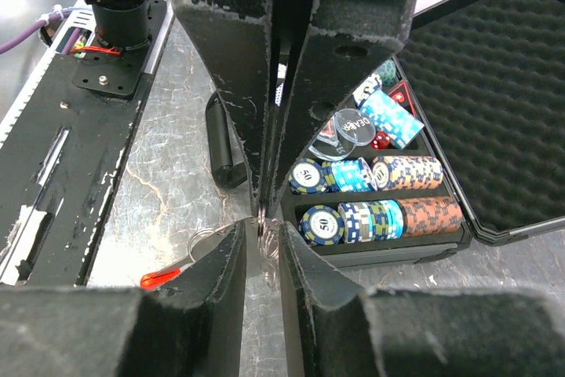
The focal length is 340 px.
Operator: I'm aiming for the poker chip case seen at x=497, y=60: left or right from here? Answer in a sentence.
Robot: To grasp the poker chip case seen at x=497, y=60, the jaws have to slide right.
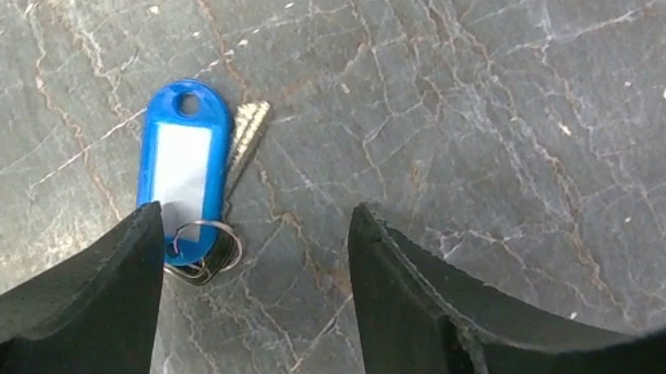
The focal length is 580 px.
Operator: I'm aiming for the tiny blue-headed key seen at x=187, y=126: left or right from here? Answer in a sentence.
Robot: To grasp the tiny blue-headed key seen at x=187, y=126, the jaws have to slide left.
